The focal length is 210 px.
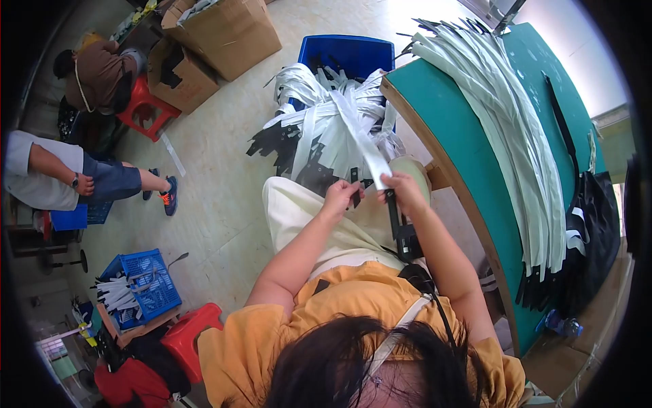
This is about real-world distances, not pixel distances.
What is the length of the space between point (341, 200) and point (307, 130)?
0.317m

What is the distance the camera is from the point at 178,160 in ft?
3.834

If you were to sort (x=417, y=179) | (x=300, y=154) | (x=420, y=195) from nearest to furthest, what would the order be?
(x=420, y=195), (x=417, y=179), (x=300, y=154)

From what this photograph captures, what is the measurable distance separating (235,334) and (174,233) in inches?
55.59

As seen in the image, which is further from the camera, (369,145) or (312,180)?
(312,180)

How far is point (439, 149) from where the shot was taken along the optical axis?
380 mm

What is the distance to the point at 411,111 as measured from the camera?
0.380 metres

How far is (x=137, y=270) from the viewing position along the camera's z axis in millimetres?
905

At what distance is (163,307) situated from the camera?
3.227ft

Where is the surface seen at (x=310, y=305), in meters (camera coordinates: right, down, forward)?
(-0.019, 0.128, 0.246)

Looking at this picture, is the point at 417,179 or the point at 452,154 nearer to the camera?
the point at 452,154

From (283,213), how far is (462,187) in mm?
442

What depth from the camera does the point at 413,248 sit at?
0.419 meters

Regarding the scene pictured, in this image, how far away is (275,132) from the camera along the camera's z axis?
0.695 m

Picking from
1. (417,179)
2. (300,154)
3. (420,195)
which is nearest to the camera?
(420,195)

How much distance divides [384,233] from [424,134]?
256 millimetres

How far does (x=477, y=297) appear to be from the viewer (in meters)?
0.276

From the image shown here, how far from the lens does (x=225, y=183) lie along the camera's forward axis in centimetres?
113.1

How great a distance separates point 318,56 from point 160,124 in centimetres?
120.2

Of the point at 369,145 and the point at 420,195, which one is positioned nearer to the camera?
the point at 420,195

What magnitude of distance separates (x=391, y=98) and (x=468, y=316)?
468 mm

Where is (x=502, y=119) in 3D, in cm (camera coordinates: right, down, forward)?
(42.3, -20.5, 32.6)

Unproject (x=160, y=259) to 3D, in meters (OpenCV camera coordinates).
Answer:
(-1.229, 0.398, 1.153)
